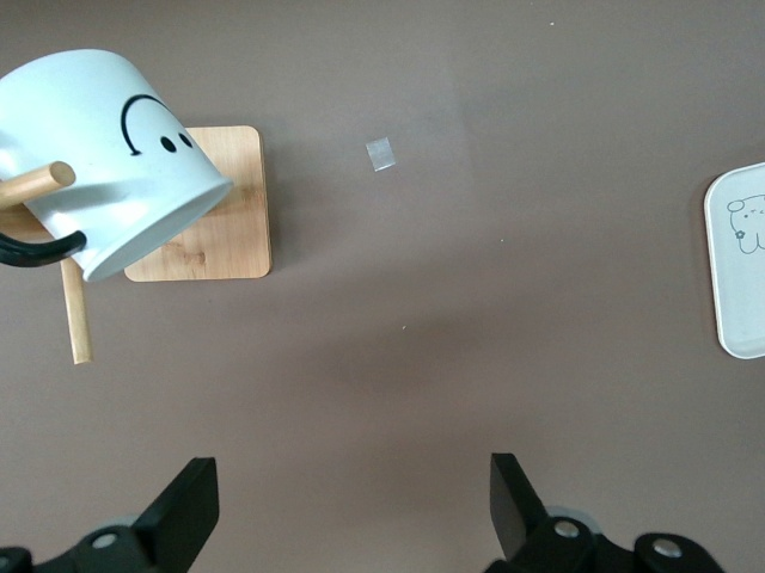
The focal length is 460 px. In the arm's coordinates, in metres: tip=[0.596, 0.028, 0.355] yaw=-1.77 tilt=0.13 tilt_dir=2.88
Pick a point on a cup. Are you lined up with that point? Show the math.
Cup: pixel (80, 108)
Where the gripper would land: (379, 275)
Gap right in the picture ≈ -0.125 m
Gap up in the picture ≈ 0.135 m
Picture right, in the arm's axes = (cos(yaw), sin(yaw)) = (cos(-1.77), sin(-1.77)) = (-0.198, -0.980)
Picture up, in the arm's axes = (-sin(yaw), cos(yaw)) = (0.980, -0.198)
Move = gap right × picture right + gap up × picture up = -0.125 × (-0.198, -0.980) + 0.135 × (0.980, -0.198) = (0.157, 0.096) m
Target = tip + move = (0.596, 0.028) + (0.157, 0.096) = (0.753, 0.124) m
Distance to move = √(0.157² + 0.096²) = 0.184 m
Lined up (within 0.02 m)? 0.184 ≥ 0.02, so no
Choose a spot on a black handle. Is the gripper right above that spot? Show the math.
Black handle: pixel (17, 253)
Where the gripper would land: (379, 275)
Gap right in the picture ≈ -0.149 m
Gap up in the picture ≈ 0.073 m
Picture right, in the arm's axes = (cos(yaw), sin(yaw)) = (cos(-1.77), sin(-1.77)) = (-0.198, -0.980)
Picture up, in the arm's axes = (-sin(yaw), cos(yaw)) = (0.980, -0.198)
Move = gap right × picture right + gap up × picture up = -0.149 × (-0.198, -0.980) + 0.073 × (0.980, -0.198) = (0.101, 0.132) m
Target = tip + move = (0.596, 0.028) + (0.101, 0.132) = (0.697, 0.160) m
Distance to move = √(0.101² + 0.132²) = 0.166 m
Lined up (within 0.02 m)? 0.166 ≥ 0.02, so no
